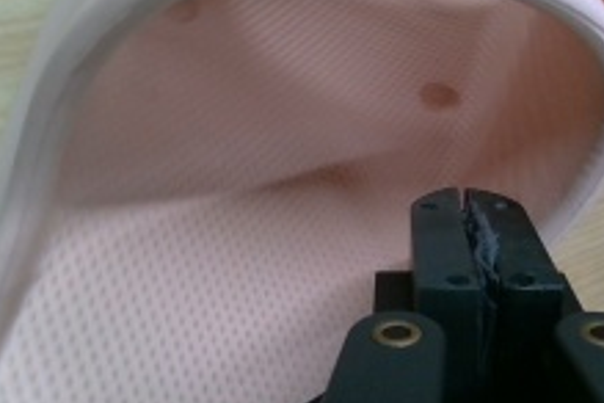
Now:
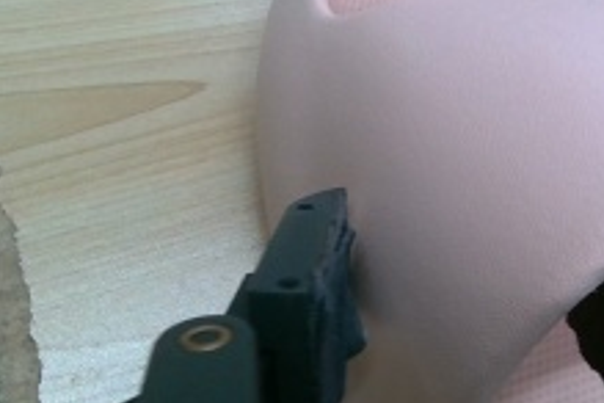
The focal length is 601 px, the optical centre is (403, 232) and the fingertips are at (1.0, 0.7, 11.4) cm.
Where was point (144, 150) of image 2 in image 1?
out of view
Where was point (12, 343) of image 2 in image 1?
out of view
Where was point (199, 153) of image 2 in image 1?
[19, 55]
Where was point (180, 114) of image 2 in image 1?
out of view
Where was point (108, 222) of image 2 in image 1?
out of view
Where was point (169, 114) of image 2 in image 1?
out of view
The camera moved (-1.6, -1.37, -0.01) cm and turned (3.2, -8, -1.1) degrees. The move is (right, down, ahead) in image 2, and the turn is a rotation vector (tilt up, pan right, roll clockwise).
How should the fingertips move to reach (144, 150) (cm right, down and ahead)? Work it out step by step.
Match in image 1: out of view, so can't triangulate
Depth by eye ≈ 14.2 cm
Right of the camera = (x - centre x) × depth / focal length = (144 - 403) × 14.2 / 601 = -6.1 cm
Down from the camera = (y - centre y) × depth / focal length = (150 - 232) × 14.2 / 601 = -1.9 cm
From the fingertips = (right, down, depth) - fingertips = (-6.1, -1.9, 14.2) - (1.0, 0.7, 11.4) = (-7.1, -2.6, 2.8) cm
Between the fingers? no
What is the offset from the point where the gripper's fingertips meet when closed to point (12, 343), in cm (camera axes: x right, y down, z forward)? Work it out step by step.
Match in image 1: out of view, so can't triangulate
Depth by eye ≈ 12.0 cm
Right of the camera = (x - centre x) × depth / focal length = (12 - 403) × 12.0 / 601 = -7.8 cm
Down from the camera = (y - centre y) × depth / focal length = (343 - 232) × 12.0 / 601 = 2.2 cm
From the fingertips = (right, down, depth) - fingertips = (-7.8, 2.2, 12.0) - (1.0, 0.7, 11.4) = (-8.8, 1.5, 0.6) cm
Between the fingers? no
